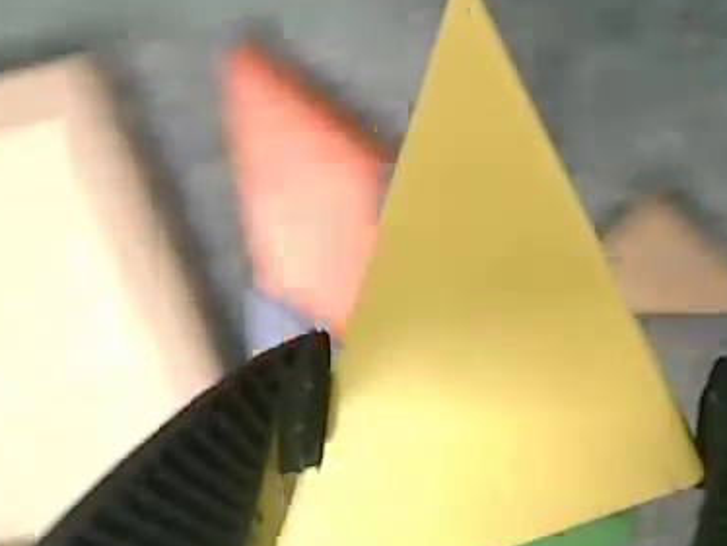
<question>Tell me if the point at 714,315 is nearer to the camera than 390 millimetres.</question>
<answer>Yep</answer>
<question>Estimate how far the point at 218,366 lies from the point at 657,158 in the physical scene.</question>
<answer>102 millimetres</answer>
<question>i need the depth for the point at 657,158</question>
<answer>168 millimetres</answer>
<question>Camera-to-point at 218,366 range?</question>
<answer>195 millimetres</answer>
